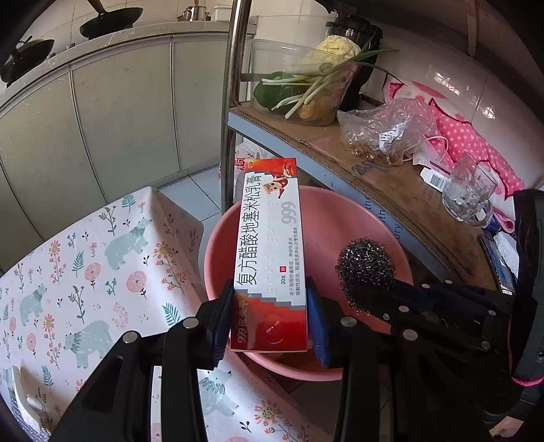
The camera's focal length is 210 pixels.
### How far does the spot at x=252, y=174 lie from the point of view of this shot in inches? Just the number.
6.0

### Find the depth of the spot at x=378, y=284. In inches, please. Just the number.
5.5

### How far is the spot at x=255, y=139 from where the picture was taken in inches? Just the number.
15.2

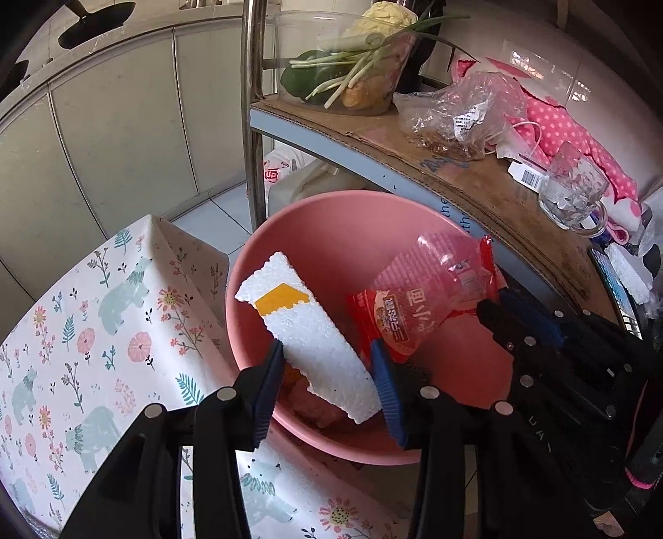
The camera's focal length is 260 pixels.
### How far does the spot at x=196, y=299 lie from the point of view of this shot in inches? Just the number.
6.9

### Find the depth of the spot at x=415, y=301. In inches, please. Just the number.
6.2

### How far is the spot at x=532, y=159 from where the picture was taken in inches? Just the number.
10.1

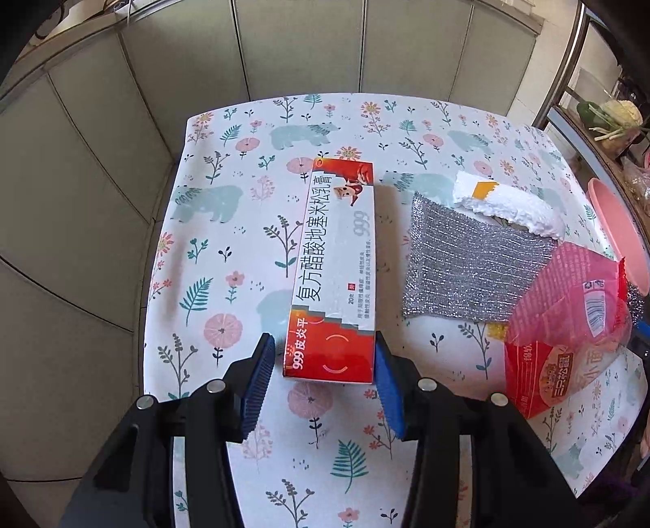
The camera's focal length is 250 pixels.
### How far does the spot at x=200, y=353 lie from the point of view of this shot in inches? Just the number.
4.9

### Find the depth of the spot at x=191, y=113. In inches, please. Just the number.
26.6

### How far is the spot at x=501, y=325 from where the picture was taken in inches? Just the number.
4.8

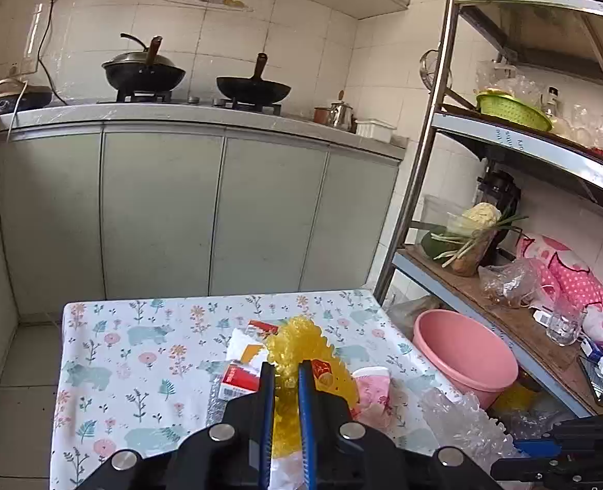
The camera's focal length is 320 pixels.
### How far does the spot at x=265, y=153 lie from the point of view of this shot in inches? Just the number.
41.4

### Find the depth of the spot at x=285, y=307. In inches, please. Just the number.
19.4

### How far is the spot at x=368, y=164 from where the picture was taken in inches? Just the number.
49.6

